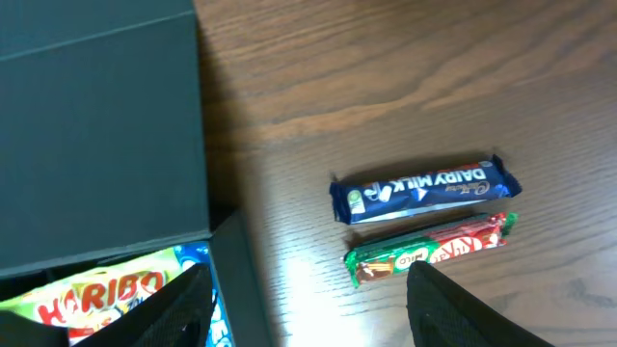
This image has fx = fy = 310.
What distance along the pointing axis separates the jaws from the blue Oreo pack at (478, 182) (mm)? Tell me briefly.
Close to 146 millimeters.
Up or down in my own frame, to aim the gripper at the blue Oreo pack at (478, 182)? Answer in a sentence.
The gripper should go down.
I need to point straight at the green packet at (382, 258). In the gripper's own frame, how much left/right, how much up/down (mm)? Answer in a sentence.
You'd move 62 millimeters right and 100 millimeters down.
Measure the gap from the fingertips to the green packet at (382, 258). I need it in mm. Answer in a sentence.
I estimate 177 millimeters.
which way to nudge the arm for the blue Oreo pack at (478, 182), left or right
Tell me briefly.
Right.
